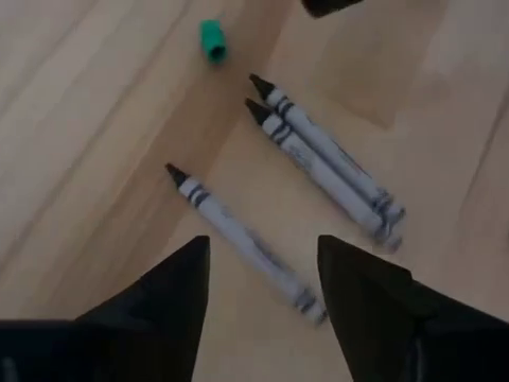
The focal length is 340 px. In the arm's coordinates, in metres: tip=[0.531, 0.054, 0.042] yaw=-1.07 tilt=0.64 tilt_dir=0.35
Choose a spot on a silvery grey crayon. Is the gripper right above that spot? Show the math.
Silvery grey crayon: pixel (256, 253)
Spot straight below the gripper: (254, 263)
Gap right in the picture ≈ 0.002 m
Gap up in the picture ≈ 0.005 m
Picture right, in the arm's axes = (cos(yaw), sin(yaw)) = (cos(-1.07), sin(-1.07)) = (0.480, -0.877)
Picture up, in the arm's axes = (-sin(yaw), cos(yaw)) = (0.877, 0.480)
Move = gap right * picture right + gap up * picture up = 0.002 * (0.480, -0.877) + 0.005 * (0.877, 0.480) = (0.005, 0.001) m
Goal = tip + move = (0.531, 0.054) + (0.005, 0.001) = (0.536, 0.055) m
Length of the move = sqrt(0.005^2 + 0.001^2) = 0.005 m
Lined up (within 0.02 m)? 0.005 < 0.02, so yes
